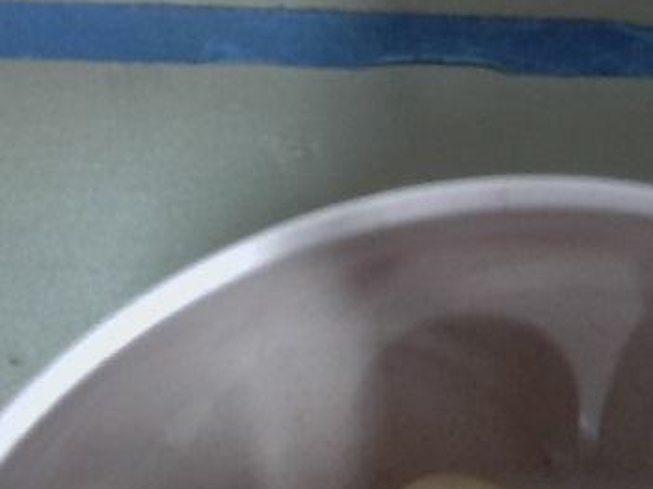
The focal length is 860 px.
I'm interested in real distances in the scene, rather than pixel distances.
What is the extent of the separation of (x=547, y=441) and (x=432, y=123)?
0.203 ft

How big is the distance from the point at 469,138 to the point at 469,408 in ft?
0.160

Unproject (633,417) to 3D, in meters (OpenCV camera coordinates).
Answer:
(0.057, 0.032, 0.154)

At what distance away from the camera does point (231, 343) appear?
0.149 meters

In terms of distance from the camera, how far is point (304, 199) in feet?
0.513

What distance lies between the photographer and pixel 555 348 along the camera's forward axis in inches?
6.05

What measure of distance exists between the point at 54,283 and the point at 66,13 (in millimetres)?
46

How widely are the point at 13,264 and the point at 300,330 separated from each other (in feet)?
0.169

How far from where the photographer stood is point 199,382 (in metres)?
0.149

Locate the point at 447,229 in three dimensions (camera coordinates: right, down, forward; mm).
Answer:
(20, -3, 144)

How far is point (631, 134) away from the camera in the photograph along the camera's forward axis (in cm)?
15.7

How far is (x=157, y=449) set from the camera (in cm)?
14.8

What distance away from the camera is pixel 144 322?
145 mm

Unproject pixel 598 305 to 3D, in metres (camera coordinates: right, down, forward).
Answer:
(0.049, 0.011, 0.153)

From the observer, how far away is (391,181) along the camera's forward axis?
157 millimetres

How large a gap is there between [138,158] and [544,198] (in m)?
0.072

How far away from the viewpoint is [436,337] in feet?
0.501

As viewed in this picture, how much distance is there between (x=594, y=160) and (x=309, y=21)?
0.057 meters
